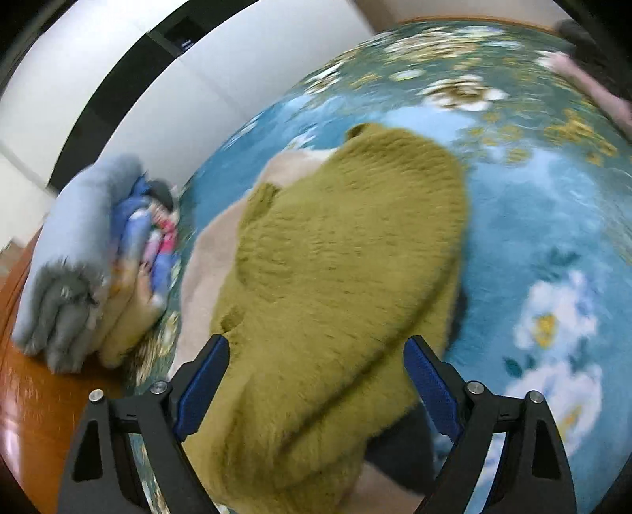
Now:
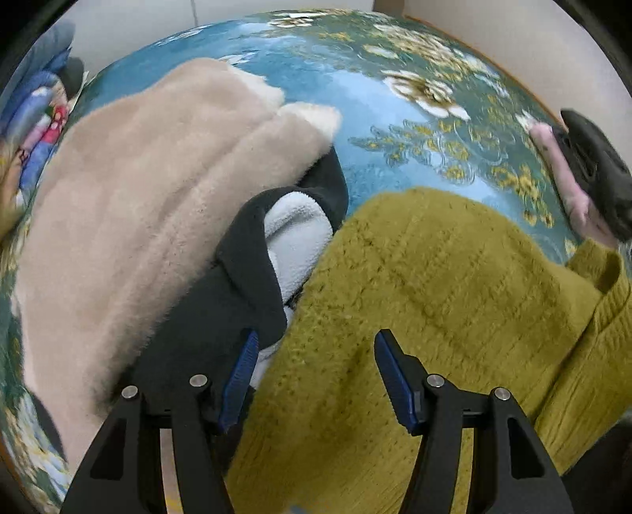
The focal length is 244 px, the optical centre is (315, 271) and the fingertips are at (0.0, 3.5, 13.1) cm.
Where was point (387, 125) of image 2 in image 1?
[448, 143]
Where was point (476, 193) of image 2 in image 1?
[541, 163]
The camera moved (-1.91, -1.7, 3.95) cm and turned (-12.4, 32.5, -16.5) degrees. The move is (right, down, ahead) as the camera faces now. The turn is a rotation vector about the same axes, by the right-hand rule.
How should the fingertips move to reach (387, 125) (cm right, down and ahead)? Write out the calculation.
Same point in image 1: (448, 143)
Lens distortion: too large to triangulate
Depth by eye ≈ 25.5 cm
Right of the camera ≈ 9.0 cm
Down from the camera ≈ -18.3 cm
Offset = (right, down, depth) − fingertips = (9.0, -18.3, 25.5) − (0.0, 3.5, 13.1) = (9.0, -21.8, 12.4) cm
If I closed now, would that point be between the fingertips? no
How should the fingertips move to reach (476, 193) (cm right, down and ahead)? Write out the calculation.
Same point in image 1: (541, 163)
Lens distortion: too large to triangulate
Depth by eye ≈ 22.9 cm
Right of the camera ≈ 19.0 cm
Down from the camera ≈ -9.2 cm
Offset = (right, down, depth) − fingertips = (19.0, -9.2, 22.9) − (0.0, 3.5, 13.1) = (19.0, -12.7, 9.8) cm
If I closed now, would that point be between the fingertips? no
